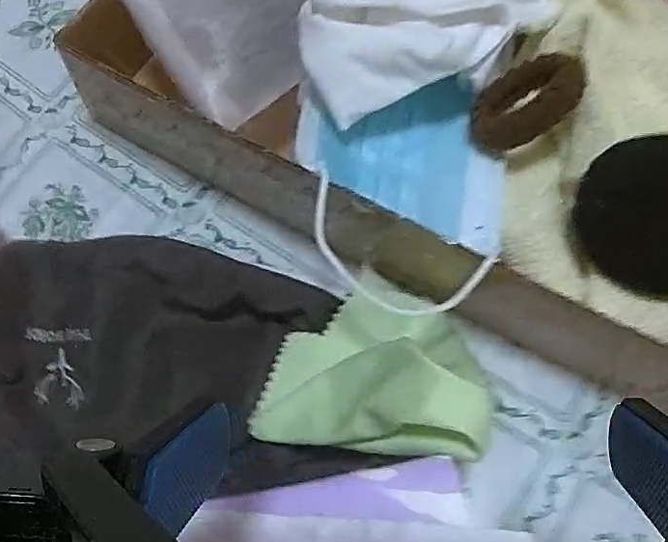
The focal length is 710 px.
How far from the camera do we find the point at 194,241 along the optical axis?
32.2 cm

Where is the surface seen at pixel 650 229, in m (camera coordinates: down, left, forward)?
(-0.016, -0.124, 0.266)

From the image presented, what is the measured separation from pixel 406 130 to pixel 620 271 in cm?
10.9

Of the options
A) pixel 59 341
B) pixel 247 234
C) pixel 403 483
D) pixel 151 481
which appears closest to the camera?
pixel 151 481

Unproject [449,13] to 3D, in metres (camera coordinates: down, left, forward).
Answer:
(-0.106, -0.046, 0.284)

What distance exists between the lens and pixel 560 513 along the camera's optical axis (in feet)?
0.875

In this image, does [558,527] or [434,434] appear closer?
[434,434]

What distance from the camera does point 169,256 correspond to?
0.285 meters

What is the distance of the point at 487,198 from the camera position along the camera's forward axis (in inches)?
11.62

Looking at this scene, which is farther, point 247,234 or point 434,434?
point 247,234

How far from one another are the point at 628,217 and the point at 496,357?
0.079m

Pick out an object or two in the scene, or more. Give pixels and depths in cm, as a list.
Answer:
- grey pouch (100, 322): 28.6 cm

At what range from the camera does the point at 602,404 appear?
28.4cm

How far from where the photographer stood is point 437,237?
244 mm

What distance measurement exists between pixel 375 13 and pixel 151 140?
0.390 ft

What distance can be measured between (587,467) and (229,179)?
0.193 meters

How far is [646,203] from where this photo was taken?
265 millimetres

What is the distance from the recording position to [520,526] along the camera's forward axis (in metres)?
0.266
